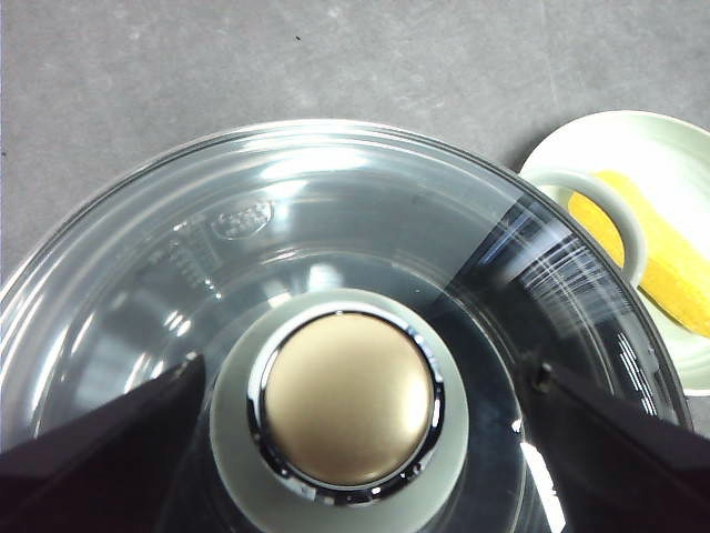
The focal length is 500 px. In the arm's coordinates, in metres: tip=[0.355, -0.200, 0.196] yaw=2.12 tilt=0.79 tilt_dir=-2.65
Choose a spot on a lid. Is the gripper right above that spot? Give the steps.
Lid: at (252, 219)
Going straight down, the gripper lands at: (363, 369)
Offset right in the picture ≈ -0.042 m
Offset up in the picture ≈ 0.070 m
Picture right, in the arm's axes = (cos(yaw), sin(yaw)) = (cos(2.12), sin(2.12)) = (-0.522, 0.853)
Picture up, in the arm's axes = (-sin(yaw), cos(yaw)) = (-0.853, -0.522)
Move = offset right × picture right + offset up × picture up = -0.042 × (-0.522, 0.853) + 0.070 × (-0.853, -0.522) = (-0.038, -0.072) m
Target = tip + move = (0.355, -0.200) + (-0.038, -0.072) = (0.317, -0.272) m
Length of the move = √((-0.038)² + (-0.072)²) = 0.081 m
Lined up (within 0.02 m)? 0.081 ≥ 0.02, so no
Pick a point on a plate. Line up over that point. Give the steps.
Plate: at (659, 150)
Going straight down, the gripper lands at: (363, 369)
Offset right in the picture ≈ 0.241 m
Offset up in the picture ≈ 0.215 m
Picture right, in the arm's axes = (cos(yaw), sin(yaw)) = (cos(2.12), sin(2.12)) = (-0.522, 0.853)
Picture up, in the arm's axes = (-sin(yaw), cos(yaw)) = (-0.853, -0.522)
Move = offset right × picture right + offset up × picture up = 0.241 × (-0.522, 0.853) + 0.215 × (-0.853, -0.522) = (-0.309, 0.093) m
Target = tip + move = (0.355, -0.200) + (-0.309, 0.093) = (0.046, -0.107) m
Length of the move = √((-0.309)² + 0.093²) = 0.323 m
Lined up to begin with (within 0.02 m)? 0.323 ≥ 0.02, so no
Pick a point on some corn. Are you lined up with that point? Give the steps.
Corn: at (677, 277)
Going straight down, the gripper lands at: (363, 369)
Offset right in the picture ≈ 0.214 m
Offset up in the picture ≈ 0.100 m
Picture right, in the arm's axes = (cos(yaw), sin(yaw)) = (cos(2.12), sin(2.12)) = (-0.522, 0.853)
Picture up, in the arm's axes = (-sin(yaw), cos(yaw)) = (-0.853, -0.522)
Move = offset right × picture right + offset up × picture up = 0.214 × (-0.522, 0.853) + 0.100 × (-0.853, -0.522) = (-0.197, 0.130) m
Target = tip + move = (0.355, -0.200) + (-0.197, 0.130) = (0.158, -0.070) m
Length of the move = √((-0.197)² + 0.130²) = 0.236 m
Lined up (within 0.02 m)? 0.236 ≥ 0.02, so no
